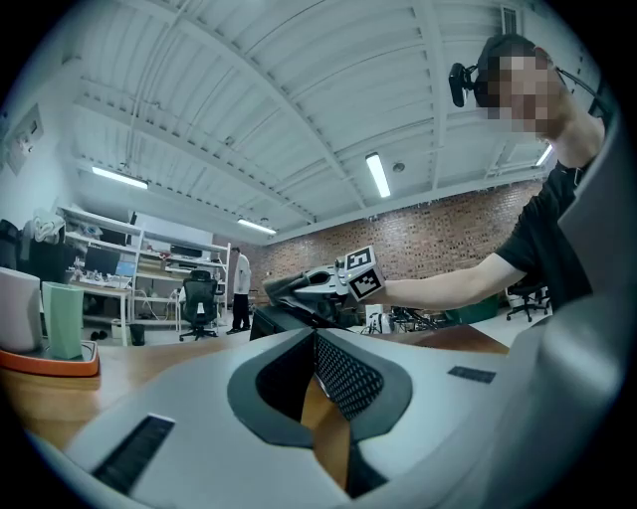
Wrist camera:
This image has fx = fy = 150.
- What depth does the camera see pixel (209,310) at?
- About 189.1 cm
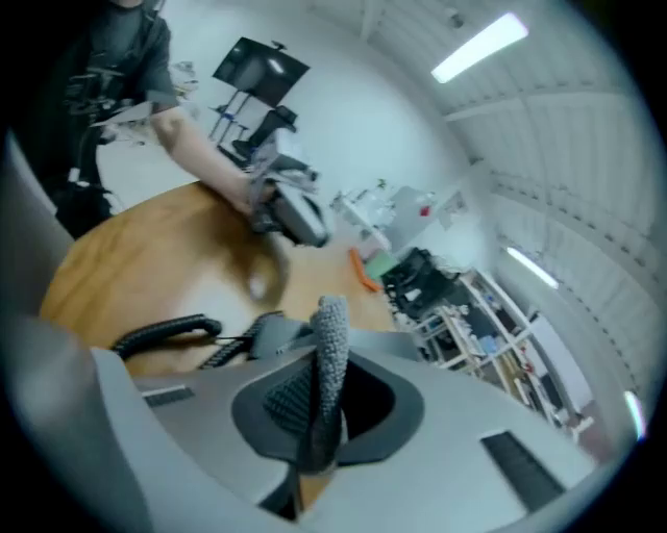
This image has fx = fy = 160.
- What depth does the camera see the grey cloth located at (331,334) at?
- About 8.3 cm
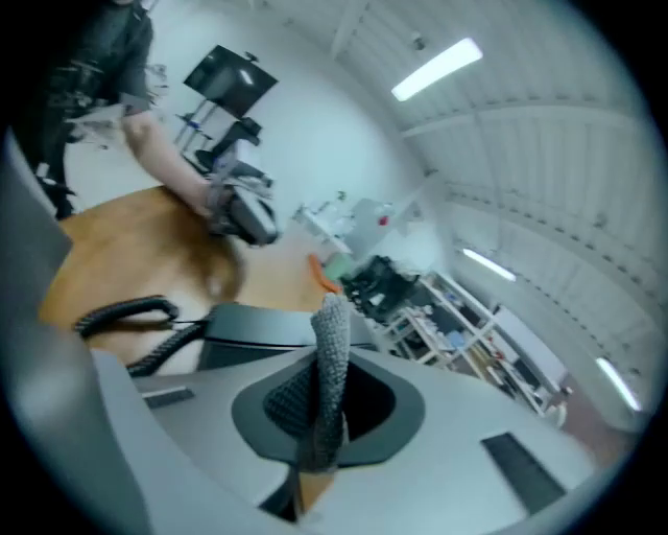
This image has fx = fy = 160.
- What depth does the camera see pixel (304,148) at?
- About 193.7 cm
